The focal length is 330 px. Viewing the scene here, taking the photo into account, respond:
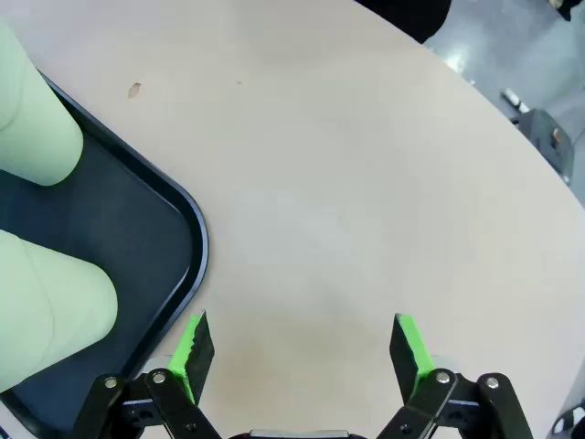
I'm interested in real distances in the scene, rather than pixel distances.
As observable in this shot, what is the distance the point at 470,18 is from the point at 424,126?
76.69 inches

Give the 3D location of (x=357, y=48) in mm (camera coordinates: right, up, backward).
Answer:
(64, 186, -297)

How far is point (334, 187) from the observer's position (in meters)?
0.268

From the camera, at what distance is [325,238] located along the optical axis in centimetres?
26.0

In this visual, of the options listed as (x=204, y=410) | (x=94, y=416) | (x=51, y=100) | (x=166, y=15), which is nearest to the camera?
(x=94, y=416)

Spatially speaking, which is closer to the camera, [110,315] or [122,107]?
[110,315]

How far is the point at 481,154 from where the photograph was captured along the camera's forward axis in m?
0.297

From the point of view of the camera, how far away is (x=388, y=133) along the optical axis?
284mm

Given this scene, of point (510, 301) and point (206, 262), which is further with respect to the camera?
point (510, 301)

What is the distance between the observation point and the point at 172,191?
9.35 inches

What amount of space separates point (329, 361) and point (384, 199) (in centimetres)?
14.0

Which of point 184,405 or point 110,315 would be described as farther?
point 110,315

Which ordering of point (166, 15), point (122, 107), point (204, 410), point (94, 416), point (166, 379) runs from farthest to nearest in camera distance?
point (166, 15) > point (122, 107) > point (204, 410) > point (166, 379) > point (94, 416)

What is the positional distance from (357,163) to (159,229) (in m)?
0.170

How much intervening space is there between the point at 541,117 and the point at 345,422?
1.322 metres

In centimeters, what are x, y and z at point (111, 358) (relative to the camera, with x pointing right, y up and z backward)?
(-14.2, -9.9, -21.8)

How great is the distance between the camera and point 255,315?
24.3 centimetres

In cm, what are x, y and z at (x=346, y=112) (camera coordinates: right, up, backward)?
(4.7, 10.7, -28.1)

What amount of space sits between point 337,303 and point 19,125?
26.1cm

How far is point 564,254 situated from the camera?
298mm

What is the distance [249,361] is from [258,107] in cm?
20.8

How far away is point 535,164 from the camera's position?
310 mm

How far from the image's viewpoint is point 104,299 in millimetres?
201
